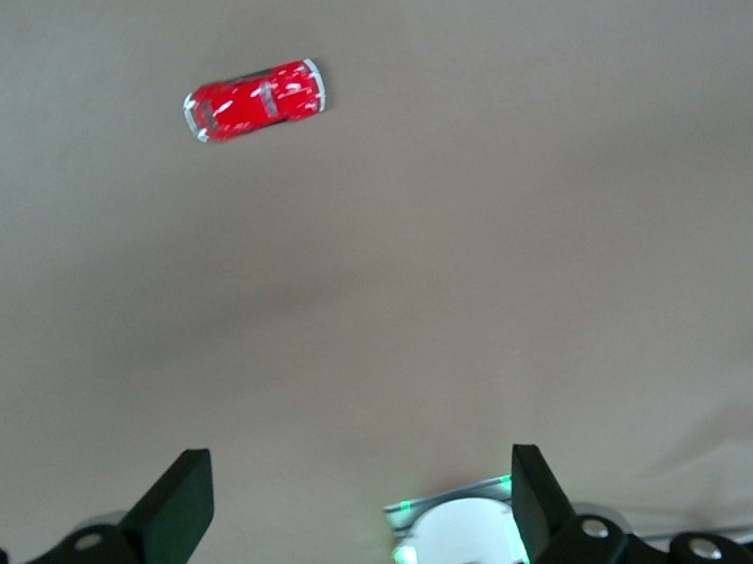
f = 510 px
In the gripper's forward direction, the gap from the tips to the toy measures 10.5 inches.
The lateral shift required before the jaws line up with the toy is 4.2 inches to the left.
